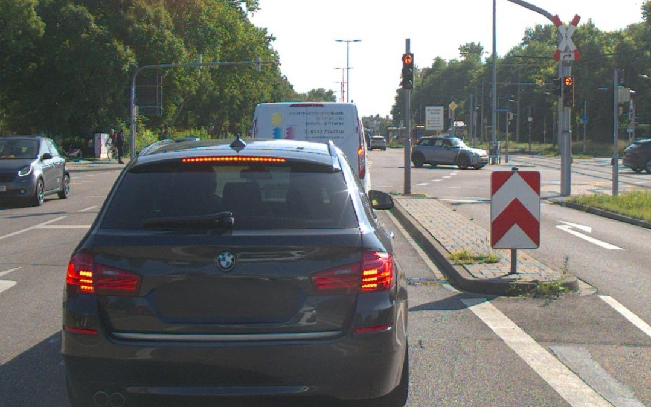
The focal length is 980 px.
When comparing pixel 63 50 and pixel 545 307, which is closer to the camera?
pixel 545 307

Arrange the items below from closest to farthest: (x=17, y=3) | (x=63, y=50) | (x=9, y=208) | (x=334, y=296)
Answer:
(x=334, y=296) → (x=9, y=208) → (x=17, y=3) → (x=63, y=50)

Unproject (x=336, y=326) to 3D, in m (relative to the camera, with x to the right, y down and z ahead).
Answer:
(0.05, 0.54, 4.56)

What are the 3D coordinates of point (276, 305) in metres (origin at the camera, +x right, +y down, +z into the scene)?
(-0.23, 0.46, 4.68)

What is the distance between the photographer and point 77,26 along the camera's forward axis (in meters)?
54.5

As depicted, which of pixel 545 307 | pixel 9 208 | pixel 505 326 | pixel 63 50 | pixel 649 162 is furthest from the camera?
pixel 63 50

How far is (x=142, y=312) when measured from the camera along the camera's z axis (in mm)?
4657

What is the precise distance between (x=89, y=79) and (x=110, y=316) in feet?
186

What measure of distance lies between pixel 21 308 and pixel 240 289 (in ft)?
15.8

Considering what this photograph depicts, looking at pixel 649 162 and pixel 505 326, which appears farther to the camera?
pixel 649 162

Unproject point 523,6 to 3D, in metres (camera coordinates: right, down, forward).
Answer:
(5.49, -5.19, 26.71)

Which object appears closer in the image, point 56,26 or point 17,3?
point 17,3

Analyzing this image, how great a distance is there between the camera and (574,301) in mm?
9670

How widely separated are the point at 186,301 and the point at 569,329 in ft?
14.0

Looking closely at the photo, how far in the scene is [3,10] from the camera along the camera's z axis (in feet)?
169

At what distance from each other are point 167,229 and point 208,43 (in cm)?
6254

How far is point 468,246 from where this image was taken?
12306 millimetres

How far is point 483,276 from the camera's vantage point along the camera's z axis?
387 inches

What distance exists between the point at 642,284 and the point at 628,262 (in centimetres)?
167

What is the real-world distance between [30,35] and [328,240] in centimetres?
5182

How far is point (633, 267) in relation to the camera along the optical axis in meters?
11.5

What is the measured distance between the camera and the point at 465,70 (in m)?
9.92

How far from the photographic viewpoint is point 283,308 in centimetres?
458
